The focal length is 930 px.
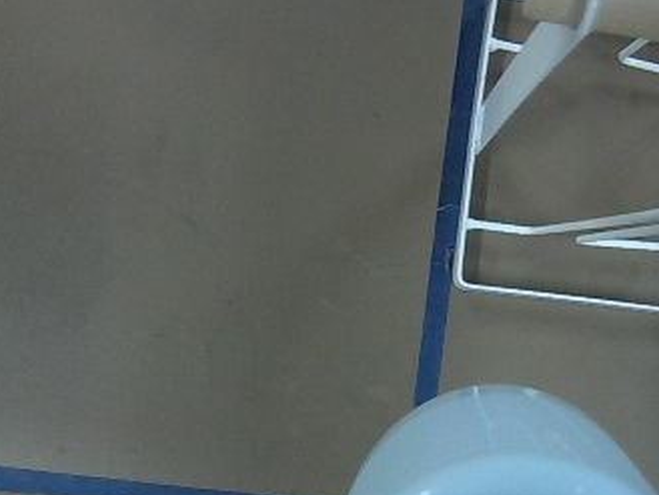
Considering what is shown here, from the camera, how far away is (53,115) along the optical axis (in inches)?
16.00

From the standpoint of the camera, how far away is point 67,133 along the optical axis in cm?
40.6

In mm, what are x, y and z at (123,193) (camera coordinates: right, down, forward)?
(-85, -22, 403)

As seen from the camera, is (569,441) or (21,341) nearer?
(569,441)

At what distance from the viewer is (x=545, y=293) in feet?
1.296

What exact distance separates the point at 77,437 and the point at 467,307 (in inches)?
6.72

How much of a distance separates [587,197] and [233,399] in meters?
0.176

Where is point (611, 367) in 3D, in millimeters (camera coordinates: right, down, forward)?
(123, 52, 394)

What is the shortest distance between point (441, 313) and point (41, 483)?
179 mm

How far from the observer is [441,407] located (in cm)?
17.4

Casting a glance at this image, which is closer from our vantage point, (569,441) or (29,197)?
(569,441)

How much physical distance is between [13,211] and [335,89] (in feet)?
0.467

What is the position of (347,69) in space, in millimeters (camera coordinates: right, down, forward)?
(8, -76, 408)

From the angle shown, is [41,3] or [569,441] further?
[41,3]

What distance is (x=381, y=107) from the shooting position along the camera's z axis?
406 mm

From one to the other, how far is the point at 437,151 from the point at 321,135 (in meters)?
0.050

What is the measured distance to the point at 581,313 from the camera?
39.6 centimetres

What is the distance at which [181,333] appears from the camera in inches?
15.62

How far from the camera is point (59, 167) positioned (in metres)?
0.404

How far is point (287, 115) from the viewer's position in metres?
0.406

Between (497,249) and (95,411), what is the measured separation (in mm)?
181
